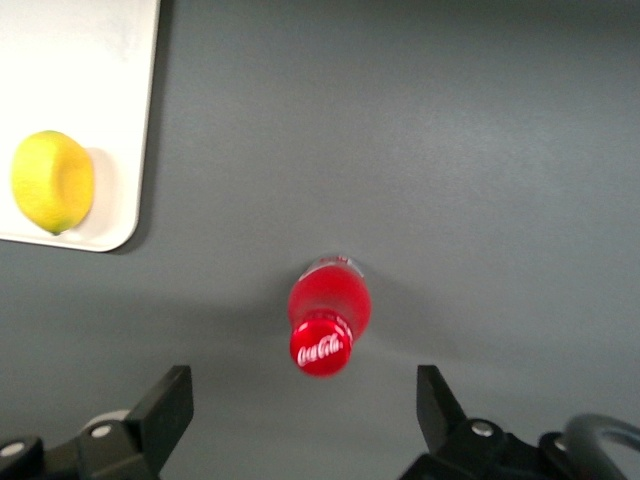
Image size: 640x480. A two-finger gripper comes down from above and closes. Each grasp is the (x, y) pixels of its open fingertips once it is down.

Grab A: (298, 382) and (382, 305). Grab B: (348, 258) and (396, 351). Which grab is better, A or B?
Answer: A

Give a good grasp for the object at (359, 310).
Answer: [[300, 272], [356, 378]]

